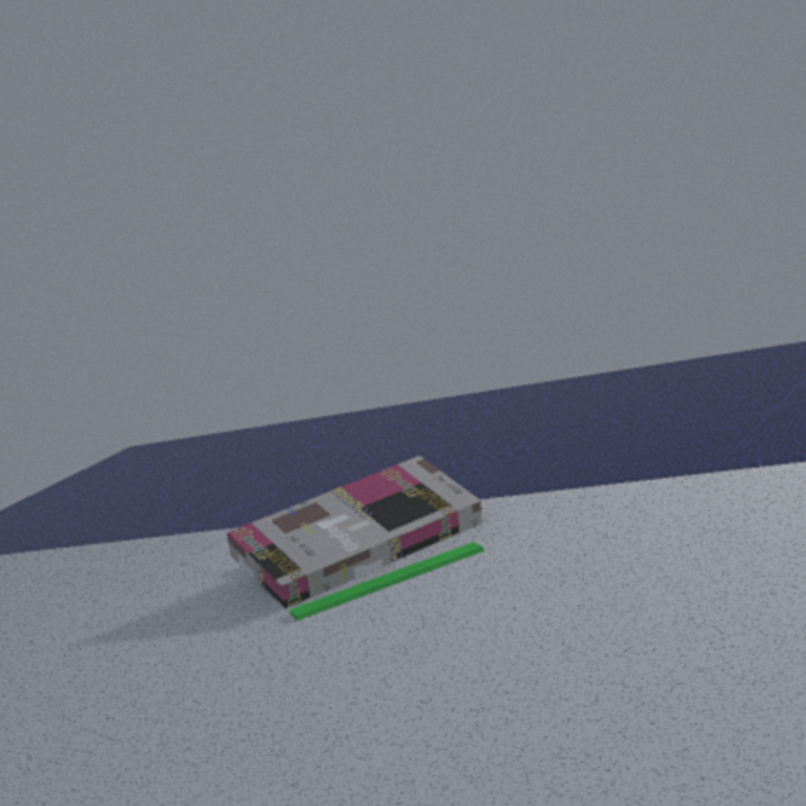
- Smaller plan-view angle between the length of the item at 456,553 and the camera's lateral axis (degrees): 18
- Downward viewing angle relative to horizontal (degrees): 10
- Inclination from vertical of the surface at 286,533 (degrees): 69
